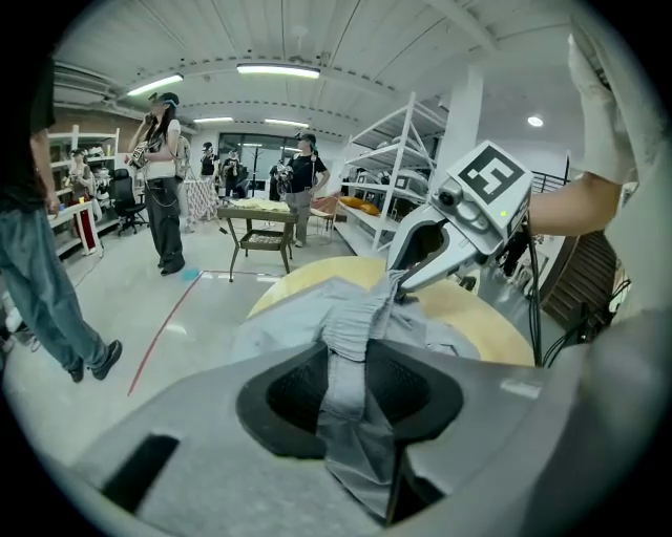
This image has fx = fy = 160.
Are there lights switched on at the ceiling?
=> Yes, several ceiling lights are on.
which one is more distant the surface at (436, 316) or the surface at (394, 123)
=> the surface at (394, 123)
Depth reading at the grey pants at pixel (274, 334), in inches? No need to be exact.
=> 7 inches
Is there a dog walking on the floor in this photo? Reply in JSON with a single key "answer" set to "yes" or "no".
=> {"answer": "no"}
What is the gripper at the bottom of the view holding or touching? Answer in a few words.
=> A piece of grey fabric
Compare the depth of the surface at (432, 250) and the surface at (299, 224); which is closer to the camera?
=> the surface at (432, 250)
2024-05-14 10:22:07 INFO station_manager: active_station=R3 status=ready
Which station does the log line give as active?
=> The active station is R3.
